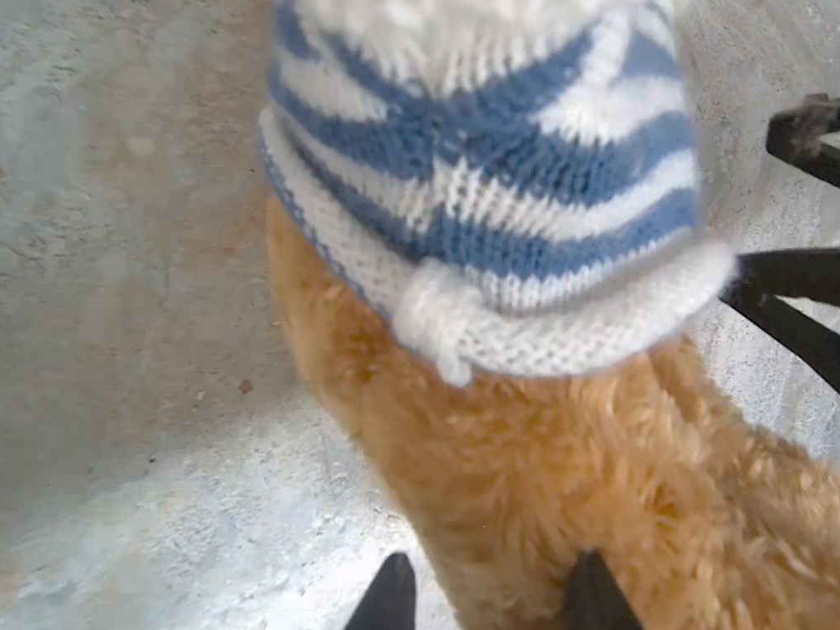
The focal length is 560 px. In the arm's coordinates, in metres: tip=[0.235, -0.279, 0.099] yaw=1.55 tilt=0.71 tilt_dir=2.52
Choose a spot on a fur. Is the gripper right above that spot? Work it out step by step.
Fur: pixel (625, 488)
Spot straight below the gripper: (484, 582)
Offset right in the image ≈ 0.018 m
Offset up in the image ≈ 0.015 m
Image right, in the arm's axes = (cos(yaw), sin(yaw)) = (cos(1.55), sin(1.55)) = (0.021, 1.000)
Image up, in the arm's axes = (-sin(yaw), cos(yaw)) = (-1.000, 0.021)
Move = offset right * image right + offset up * image up = 0.018 * (0.021, 1.000) + 0.015 * (-1.000, 0.021) = (-0.015, 0.018) m
Target = tip + move = (0.235, -0.279) + (-0.015, 0.018) = (0.220, -0.261) m
Distance to move = sqrt((-0.015)^2 + 0.018^2) = 0.023 m
Lined up (within 0.02 m)? 0.023 >= 0.02, so no
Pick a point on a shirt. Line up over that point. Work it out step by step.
Shirt: pixel (477, 162)
Spot straight below the gripper: (484, 582)
Offset right in the image ≈ -0.015 m
Offset up in the image ≈ 0.059 m
Image right, in the arm's axes = (cos(yaw), sin(yaw)) = (cos(1.55), sin(1.55)) = (0.021, 1.000)
Image up, in the arm's axes = (-sin(yaw), cos(yaw)) = (-1.000, 0.021)
Move = offset right * image right + offset up * image up = -0.015 * (0.021, 1.000) + 0.059 * (-1.000, 0.021) = (-0.059, -0.014) m
Target = tip + move = (0.235, -0.279) + (-0.059, -0.014) = (0.176, -0.293) m
Distance to move = sqrt((-0.059)^2 + (-0.014)^2) = 0.061 m
Lined up to begin with (within 0.02 m)? 0.061 >= 0.02, so no
